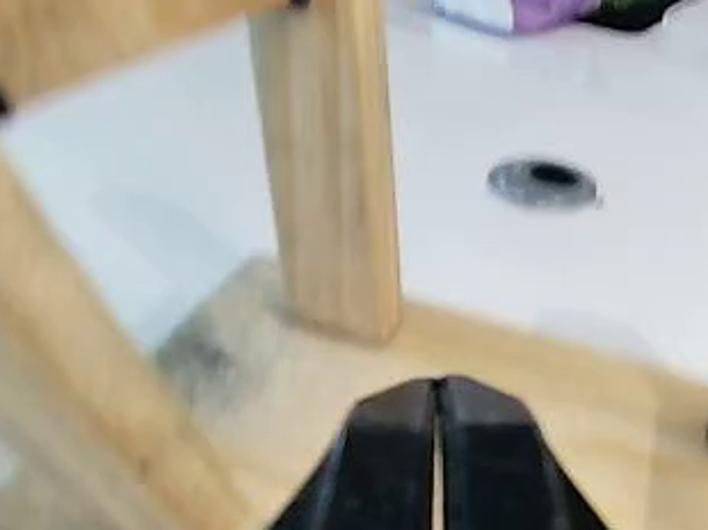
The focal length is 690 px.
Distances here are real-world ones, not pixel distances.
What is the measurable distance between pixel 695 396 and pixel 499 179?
0.193 meters

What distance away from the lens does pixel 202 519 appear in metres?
0.157

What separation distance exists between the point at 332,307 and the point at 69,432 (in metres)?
0.116

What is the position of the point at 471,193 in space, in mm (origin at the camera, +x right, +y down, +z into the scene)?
(63, -37, 372)

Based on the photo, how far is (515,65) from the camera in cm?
54.5

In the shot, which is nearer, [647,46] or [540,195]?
[540,195]

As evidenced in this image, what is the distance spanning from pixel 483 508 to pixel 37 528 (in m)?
0.151

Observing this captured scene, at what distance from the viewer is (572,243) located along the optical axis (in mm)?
329

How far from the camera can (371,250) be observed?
220 millimetres

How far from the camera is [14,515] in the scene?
0.179 metres

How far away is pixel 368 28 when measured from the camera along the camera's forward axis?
19.4cm

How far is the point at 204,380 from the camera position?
22.3 cm

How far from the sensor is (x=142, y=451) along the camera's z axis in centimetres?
14.1

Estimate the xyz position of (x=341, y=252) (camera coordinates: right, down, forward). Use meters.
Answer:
(-0.004, -0.004, 0.226)

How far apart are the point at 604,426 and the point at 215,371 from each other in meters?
0.124
